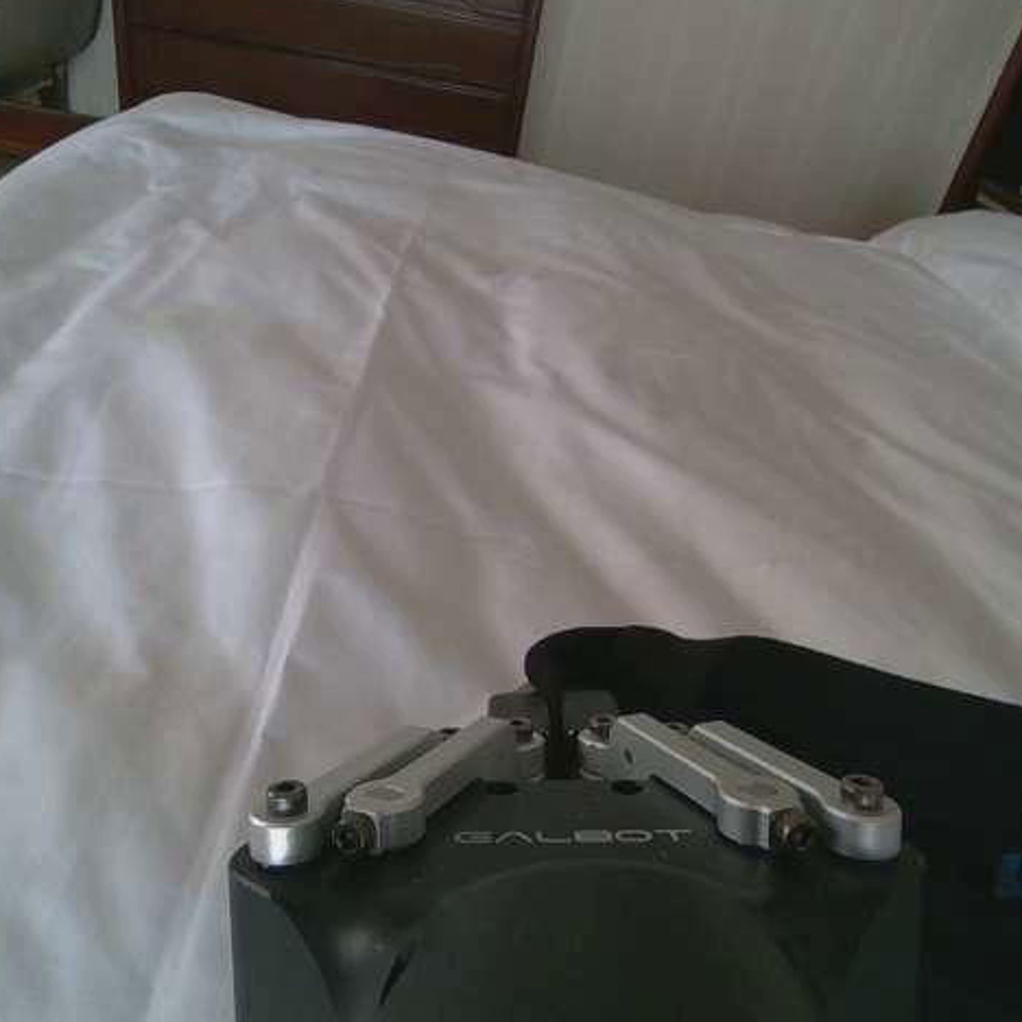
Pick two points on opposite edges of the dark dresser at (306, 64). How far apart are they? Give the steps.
Real size: about 112.3 cm
Endpoints: (119, 64), (529, 64)
Size in pixels = 529 - 119 = 410 px
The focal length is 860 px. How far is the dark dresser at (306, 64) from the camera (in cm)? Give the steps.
Depth = focal length * real size / size in pixels = 860 * 112.3 / 410 = 235.6 cm
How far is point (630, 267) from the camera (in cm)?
84.5
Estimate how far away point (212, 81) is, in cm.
236.7
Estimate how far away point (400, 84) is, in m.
2.382
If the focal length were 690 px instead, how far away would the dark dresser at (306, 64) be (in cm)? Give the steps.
Depth = focal length * real size / size in pixels = 690 * 112.3 / 410 = 189.0 cm
